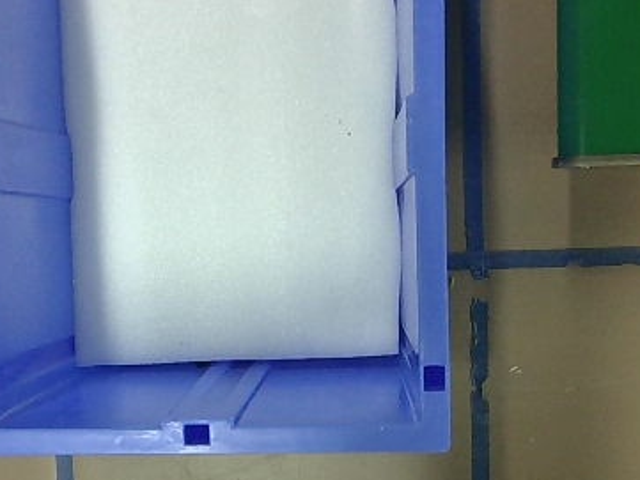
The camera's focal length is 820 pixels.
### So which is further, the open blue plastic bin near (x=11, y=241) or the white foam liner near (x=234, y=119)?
The white foam liner

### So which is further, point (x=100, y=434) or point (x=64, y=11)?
Point (x=64, y=11)

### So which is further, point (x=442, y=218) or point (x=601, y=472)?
Point (x=601, y=472)

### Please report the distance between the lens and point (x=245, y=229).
43 cm

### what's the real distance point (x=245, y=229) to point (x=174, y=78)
9 cm

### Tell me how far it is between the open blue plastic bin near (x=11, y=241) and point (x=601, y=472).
33 cm

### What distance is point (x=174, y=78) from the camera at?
43 cm

